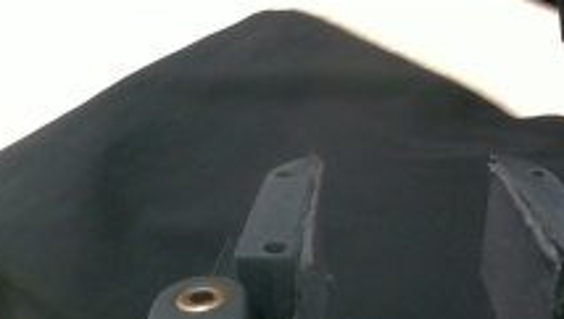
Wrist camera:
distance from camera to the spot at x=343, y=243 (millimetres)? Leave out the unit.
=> 275
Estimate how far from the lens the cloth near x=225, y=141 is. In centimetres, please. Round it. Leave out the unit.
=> 33
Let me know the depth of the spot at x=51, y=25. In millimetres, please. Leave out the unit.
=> 405
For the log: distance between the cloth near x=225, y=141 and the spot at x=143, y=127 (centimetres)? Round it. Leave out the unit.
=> 5
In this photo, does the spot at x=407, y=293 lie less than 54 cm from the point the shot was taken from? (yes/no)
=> yes
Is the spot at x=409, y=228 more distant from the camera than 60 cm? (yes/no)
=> no
